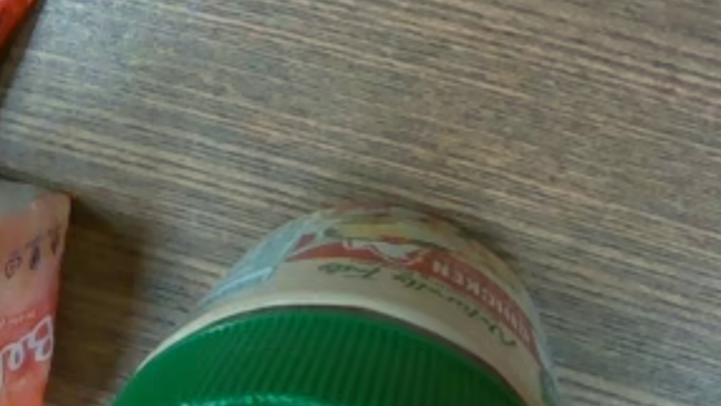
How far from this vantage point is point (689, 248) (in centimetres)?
15.2

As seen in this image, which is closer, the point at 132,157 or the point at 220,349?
the point at 220,349

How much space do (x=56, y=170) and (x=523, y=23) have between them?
0.315 feet

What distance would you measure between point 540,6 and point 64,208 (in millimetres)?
99

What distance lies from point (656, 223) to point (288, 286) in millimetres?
79

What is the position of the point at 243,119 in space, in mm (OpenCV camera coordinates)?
(-23, -16, 157)

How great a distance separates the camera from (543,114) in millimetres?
150

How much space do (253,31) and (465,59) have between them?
39 millimetres

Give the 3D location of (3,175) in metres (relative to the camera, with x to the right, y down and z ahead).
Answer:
(-0.075, -0.006, 0.168)

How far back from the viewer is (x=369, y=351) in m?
0.09

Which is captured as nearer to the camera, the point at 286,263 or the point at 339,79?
the point at 286,263

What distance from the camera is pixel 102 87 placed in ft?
0.52

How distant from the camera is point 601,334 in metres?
0.16

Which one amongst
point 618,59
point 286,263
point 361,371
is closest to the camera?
point 361,371

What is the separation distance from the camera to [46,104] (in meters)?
0.16

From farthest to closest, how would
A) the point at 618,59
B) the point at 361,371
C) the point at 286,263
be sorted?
1. the point at 618,59
2. the point at 286,263
3. the point at 361,371

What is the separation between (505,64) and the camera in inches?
5.86

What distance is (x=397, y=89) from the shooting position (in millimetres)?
152

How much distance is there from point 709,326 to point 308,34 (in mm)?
92

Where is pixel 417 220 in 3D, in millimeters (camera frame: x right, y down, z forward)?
(10, 3, 144)

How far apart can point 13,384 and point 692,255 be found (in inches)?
5.20

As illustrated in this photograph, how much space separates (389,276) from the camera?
0.359 ft

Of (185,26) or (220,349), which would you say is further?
(185,26)
